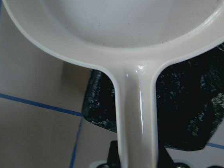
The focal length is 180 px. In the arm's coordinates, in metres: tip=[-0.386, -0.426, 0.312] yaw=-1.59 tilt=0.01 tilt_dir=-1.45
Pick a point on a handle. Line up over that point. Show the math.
Handle: pixel (136, 122)
Going straight down, the gripper lands at: (136, 153)
Gap right in the picture ≈ -0.002 m
Gap up in the picture ≈ 0.034 m
Picture right, in the arm's axes = (cos(yaw), sin(yaw)) = (cos(-1.59), sin(-1.59)) = (-0.019, -1.000)
Picture up, in the arm's axes = (-sin(yaw), cos(yaw)) = (1.000, -0.019)
Move = gap right × picture right + gap up × picture up = -0.002 × (-0.019, -1.000) + 0.034 × (1.000, -0.019) = (0.034, 0.001) m
Target = tip + move = (-0.386, -0.426) + (0.034, 0.001) = (-0.352, -0.425) m
Length of the move = √(0.034² + 0.001²) = 0.034 m
Lined up to begin with (within 0.02 m)? 0.034 ≥ 0.02, so no
